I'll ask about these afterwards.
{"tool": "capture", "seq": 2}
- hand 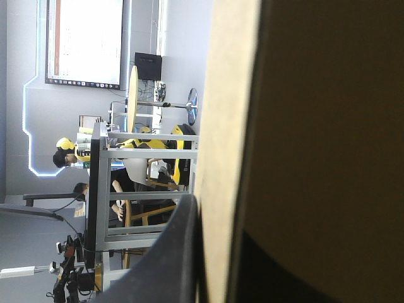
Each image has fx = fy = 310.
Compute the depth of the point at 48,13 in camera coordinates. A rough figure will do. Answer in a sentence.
The depth is 617 cm.
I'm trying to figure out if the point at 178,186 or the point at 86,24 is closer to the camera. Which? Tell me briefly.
The point at 178,186, it seems.
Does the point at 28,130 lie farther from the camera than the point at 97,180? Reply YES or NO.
YES
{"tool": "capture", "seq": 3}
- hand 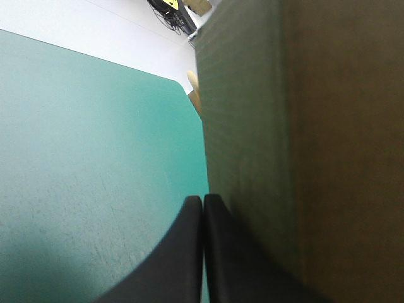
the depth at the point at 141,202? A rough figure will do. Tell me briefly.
54 cm, roughly.
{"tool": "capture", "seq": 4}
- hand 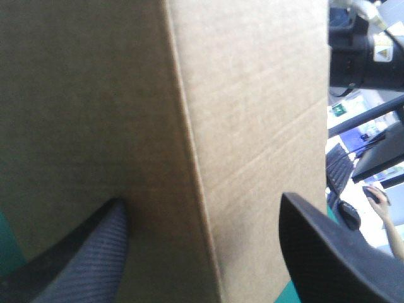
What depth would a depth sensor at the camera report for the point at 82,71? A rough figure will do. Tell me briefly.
11 cm from the camera.
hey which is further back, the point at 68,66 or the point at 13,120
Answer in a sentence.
The point at 13,120, it's more distant.
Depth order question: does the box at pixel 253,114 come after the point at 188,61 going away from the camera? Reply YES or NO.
YES
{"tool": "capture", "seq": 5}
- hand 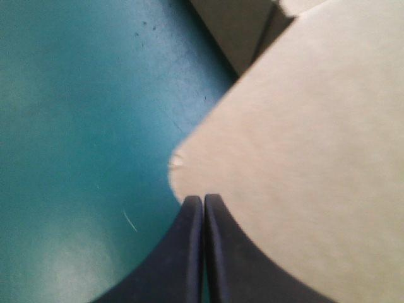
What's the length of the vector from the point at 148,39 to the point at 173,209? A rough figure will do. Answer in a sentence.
My estimate is 15 cm.
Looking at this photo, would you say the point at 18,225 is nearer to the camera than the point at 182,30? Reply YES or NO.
YES
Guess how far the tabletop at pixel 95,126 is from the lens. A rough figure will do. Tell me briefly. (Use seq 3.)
57 cm.
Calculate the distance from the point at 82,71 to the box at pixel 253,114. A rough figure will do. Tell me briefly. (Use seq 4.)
Estimated: 7 cm.
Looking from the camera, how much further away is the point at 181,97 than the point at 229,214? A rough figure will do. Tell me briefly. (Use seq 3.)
Just about 84 cm.
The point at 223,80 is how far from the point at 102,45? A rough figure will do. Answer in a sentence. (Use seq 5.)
I get 12 cm.
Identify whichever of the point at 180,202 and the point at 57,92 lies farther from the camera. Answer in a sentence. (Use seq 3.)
The point at 180,202 sits farther back.
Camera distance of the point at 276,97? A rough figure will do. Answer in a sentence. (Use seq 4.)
Its depth is about 15 cm.
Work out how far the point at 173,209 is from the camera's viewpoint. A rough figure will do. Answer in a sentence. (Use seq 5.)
That's 25 cm.
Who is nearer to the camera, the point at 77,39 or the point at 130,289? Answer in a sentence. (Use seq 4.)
The point at 77,39 is nearer the lens.
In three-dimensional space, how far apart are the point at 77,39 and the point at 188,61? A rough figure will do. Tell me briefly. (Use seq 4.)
Just about 4 cm.
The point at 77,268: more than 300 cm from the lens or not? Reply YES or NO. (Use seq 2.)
NO
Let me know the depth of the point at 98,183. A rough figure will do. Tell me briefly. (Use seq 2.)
Approximately 200 cm.
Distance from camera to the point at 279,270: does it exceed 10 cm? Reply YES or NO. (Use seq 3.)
NO
